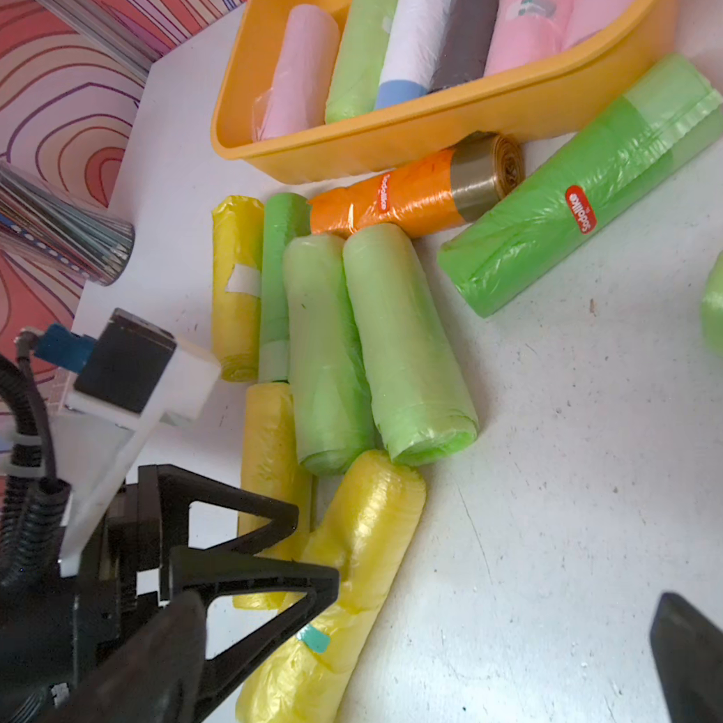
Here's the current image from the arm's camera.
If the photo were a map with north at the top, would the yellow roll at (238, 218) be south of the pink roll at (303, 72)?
yes
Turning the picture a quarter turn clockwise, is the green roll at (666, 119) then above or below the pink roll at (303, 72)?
below
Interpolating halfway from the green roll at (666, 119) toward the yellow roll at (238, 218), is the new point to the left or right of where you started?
left
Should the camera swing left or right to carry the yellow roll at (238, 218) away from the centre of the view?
right
